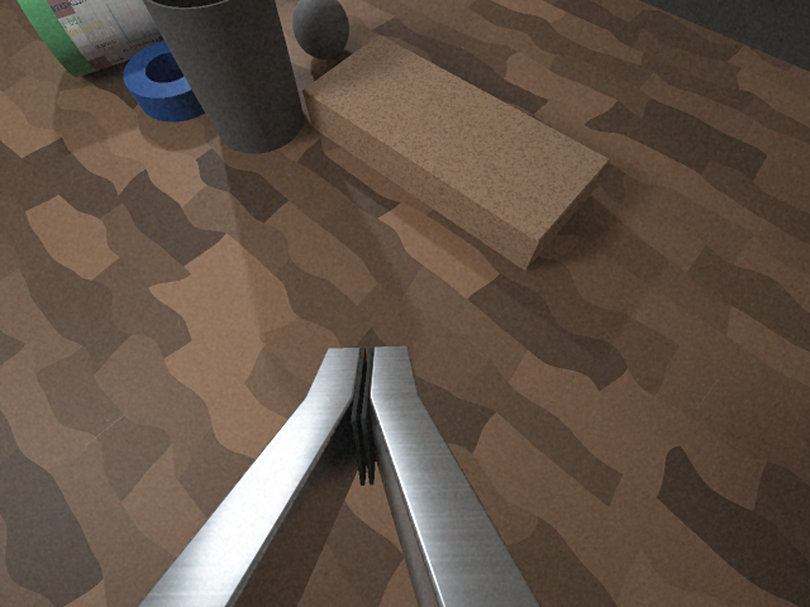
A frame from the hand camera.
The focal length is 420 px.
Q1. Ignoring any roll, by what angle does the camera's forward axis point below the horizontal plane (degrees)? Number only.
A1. 65

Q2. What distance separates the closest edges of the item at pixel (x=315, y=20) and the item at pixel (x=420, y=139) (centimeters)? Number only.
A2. 3

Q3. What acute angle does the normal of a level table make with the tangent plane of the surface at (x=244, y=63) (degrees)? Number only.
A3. 1

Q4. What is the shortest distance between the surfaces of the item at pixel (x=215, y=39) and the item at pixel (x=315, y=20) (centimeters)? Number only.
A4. 3

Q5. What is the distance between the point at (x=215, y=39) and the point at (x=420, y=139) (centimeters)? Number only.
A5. 11

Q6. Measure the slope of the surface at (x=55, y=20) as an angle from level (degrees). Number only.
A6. 53

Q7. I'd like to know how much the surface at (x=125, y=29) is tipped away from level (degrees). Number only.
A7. 86

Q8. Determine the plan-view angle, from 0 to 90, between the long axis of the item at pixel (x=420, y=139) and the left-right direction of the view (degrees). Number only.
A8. 41

